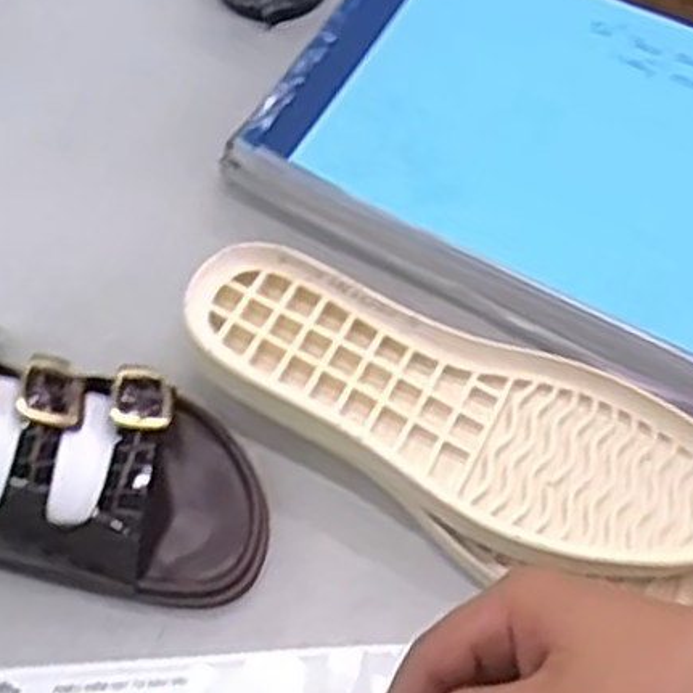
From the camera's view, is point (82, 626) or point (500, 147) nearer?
point (82, 626)

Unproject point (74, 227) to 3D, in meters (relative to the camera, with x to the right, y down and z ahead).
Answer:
(-0.160, -0.070, 0.613)

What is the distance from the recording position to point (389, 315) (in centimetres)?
52.5

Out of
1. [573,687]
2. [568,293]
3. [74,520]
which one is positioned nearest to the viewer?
[573,687]

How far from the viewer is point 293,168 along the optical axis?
55.8cm

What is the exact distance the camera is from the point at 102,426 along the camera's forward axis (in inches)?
19.10

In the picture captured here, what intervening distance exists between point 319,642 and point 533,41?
356 millimetres

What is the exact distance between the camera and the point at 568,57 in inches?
23.78

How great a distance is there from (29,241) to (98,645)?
0.24 metres

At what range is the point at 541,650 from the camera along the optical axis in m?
0.36

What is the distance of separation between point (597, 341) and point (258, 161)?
0.21m

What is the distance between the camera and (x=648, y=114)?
1.952ft

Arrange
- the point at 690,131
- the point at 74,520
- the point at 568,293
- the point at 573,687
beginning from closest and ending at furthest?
the point at 573,687 < the point at 74,520 < the point at 568,293 < the point at 690,131

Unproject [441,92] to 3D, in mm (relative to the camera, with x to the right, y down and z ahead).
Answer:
(54, -145, 586)

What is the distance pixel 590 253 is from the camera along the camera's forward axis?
1.795ft

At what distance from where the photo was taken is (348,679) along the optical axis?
49.0cm

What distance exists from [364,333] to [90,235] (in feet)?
0.62

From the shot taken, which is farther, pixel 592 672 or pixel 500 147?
pixel 500 147

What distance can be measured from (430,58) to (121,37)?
20.3cm

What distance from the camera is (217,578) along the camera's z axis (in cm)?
49.2

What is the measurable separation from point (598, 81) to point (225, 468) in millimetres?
309

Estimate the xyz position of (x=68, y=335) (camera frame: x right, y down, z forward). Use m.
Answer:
(-0.156, -0.007, 0.587)

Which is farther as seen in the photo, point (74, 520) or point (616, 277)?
point (616, 277)
